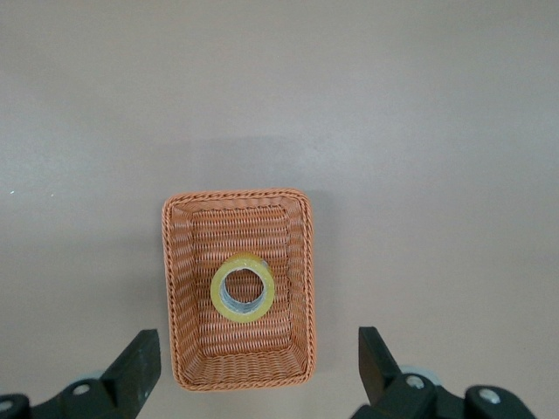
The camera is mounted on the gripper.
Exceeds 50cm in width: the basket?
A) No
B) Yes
A
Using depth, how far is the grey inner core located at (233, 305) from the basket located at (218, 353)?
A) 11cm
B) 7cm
A
